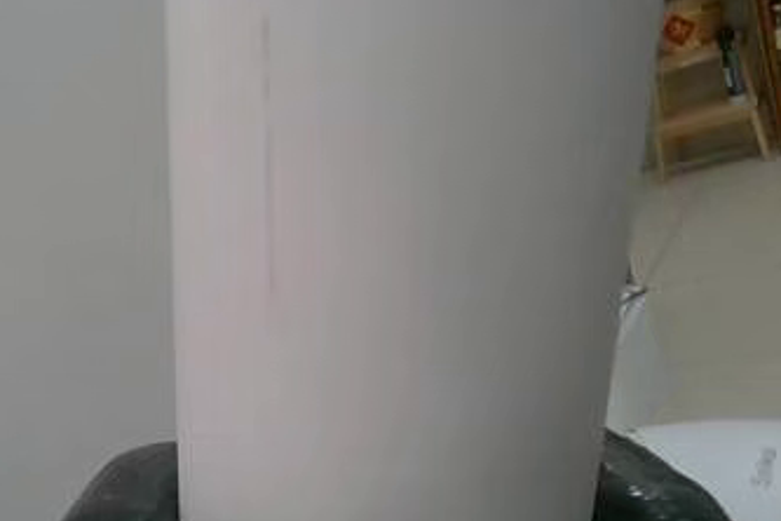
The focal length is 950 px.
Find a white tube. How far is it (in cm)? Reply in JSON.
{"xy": [418, 5], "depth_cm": 5.5}
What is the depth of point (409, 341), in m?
0.060
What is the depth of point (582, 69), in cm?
5.8
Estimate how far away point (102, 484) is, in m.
0.080
